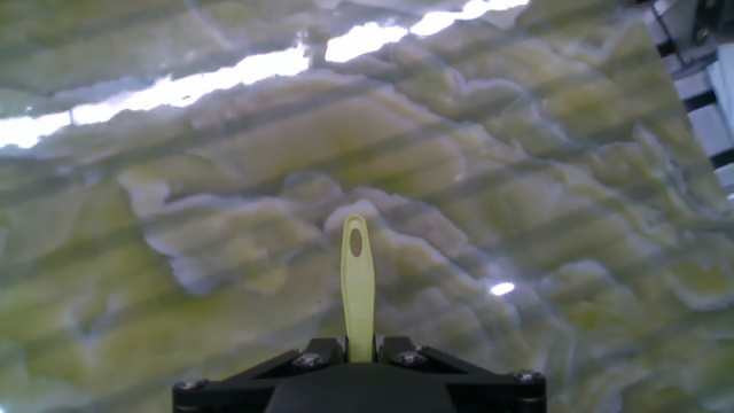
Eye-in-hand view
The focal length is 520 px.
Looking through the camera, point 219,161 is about 29.0 cm away.
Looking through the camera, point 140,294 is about 27.1 cm away.
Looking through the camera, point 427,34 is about 32.1 cm away.
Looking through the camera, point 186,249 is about 27.8 cm away.
